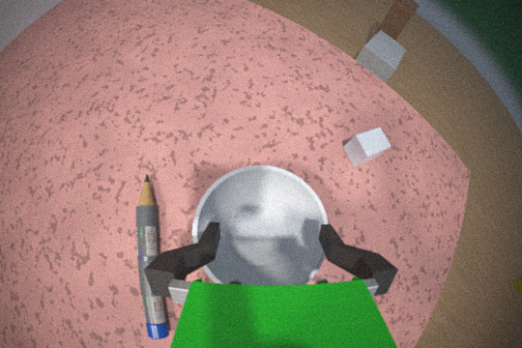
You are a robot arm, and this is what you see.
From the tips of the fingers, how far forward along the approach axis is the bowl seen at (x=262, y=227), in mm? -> ~34 millimetres.
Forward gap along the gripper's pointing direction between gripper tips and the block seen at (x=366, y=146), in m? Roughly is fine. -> ~0.07 metres.
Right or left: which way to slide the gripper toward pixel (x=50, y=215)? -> Left.
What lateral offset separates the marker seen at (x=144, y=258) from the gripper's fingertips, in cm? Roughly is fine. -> 9 centimetres to the left.
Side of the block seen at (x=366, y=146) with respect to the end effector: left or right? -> Right.
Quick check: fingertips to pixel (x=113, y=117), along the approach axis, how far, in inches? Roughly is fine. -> ~3 inches.
